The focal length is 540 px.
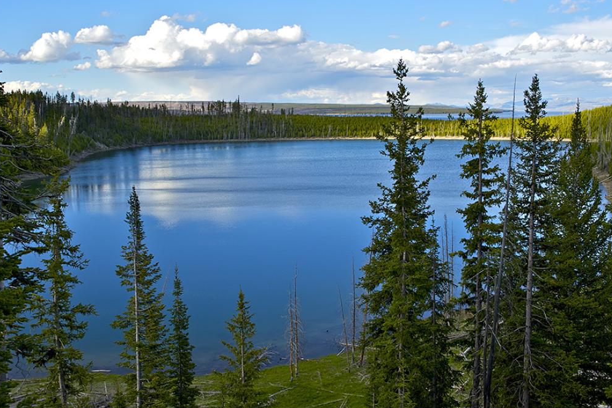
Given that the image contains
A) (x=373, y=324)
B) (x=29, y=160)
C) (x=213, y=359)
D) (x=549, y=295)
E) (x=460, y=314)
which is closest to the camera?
(x=29, y=160)

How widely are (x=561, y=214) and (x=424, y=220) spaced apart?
4.89 meters

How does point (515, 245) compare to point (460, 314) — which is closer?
point (515, 245)

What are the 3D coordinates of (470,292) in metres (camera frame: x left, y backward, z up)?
(-5.93, -19.20, -3.16)

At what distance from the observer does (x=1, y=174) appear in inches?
538

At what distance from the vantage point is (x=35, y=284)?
10.7m

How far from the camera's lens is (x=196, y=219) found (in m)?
75.7

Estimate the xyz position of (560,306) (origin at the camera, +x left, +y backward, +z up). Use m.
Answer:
(-8.35, -17.44, -3.37)

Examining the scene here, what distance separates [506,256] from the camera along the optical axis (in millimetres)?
13738

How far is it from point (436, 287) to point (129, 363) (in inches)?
463

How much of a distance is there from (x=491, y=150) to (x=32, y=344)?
13.9 m

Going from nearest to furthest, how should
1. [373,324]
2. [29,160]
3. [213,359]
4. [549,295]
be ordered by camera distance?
[29,160], [549,295], [373,324], [213,359]

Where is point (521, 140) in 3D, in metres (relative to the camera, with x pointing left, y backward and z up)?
(-6.59, -16.04, 1.94)

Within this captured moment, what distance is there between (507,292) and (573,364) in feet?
8.71

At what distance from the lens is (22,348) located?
36.6ft

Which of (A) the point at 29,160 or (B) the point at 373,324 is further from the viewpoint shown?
(B) the point at 373,324

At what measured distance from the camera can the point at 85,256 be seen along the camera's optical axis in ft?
189

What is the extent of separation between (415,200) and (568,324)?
6.27 m

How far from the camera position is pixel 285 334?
41.0 m

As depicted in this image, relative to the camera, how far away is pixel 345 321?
41.9 m

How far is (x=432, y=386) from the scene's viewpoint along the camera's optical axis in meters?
19.4

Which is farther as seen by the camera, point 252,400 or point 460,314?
point 460,314

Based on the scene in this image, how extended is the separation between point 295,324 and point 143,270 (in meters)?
18.9
